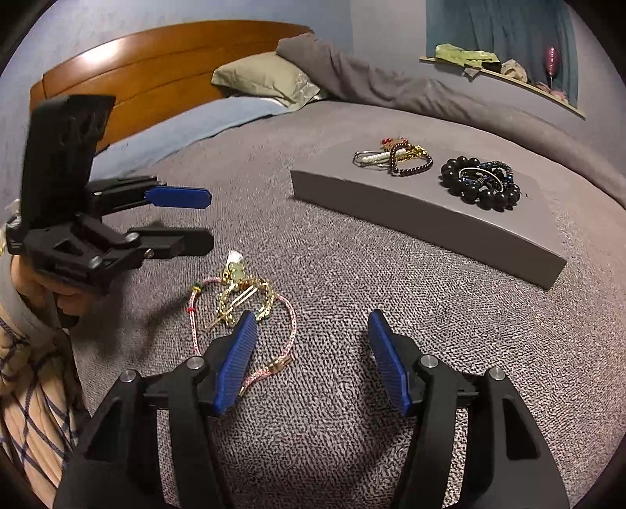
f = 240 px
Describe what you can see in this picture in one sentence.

Beaded bracelets lie on a grey bedspread and on a flat grey box, while a person's hand holds a black gripper with blue tips at the left and another gripper's jaws reach in from the bottom.

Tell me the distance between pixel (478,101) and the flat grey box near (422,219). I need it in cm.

around 78.8 centimeters

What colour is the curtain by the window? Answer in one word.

Blue

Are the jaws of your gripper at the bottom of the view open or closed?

They are open.

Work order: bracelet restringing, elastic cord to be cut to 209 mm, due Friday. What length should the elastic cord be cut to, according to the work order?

209 mm

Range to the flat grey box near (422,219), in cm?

around 18.3 centimeters

